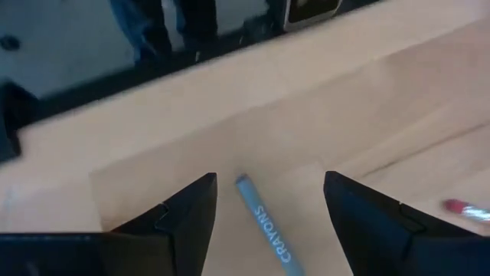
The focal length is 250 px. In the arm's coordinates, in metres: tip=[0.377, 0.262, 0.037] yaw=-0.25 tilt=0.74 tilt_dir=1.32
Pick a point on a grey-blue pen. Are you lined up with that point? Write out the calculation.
Grey-blue pen: pixel (269, 230)
Going straight down, the gripper lands at: (264, 195)
Gap right in the picture ~ 0.003 m
Gap up in the picture ~ -0.019 m
Picture right, in the arm's axes = (cos(yaw), sin(yaw)) = (cos(-0.25), sin(-0.25)) = (0.969, -0.247)
Picture up, in the arm's axes = (-sin(yaw), cos(yaw)) = (0.247, 0.969)
Move = gap right * picture right + gap up * picture up = 0.003 * (0.969, -0.247) + (-0.019) * (0.247, 0.969) = (-0.002, -0.019) m
Goal = tip + move = (0.377, 0.262) + (-0.002, -0.019) = (0.375, 0.243) m
Distance to move = sqrt((-0.002)**2 + (-0.019)**2) = 0.019 m
Lined up (within 0.02 m)? 0.019 < 0.02, so yes
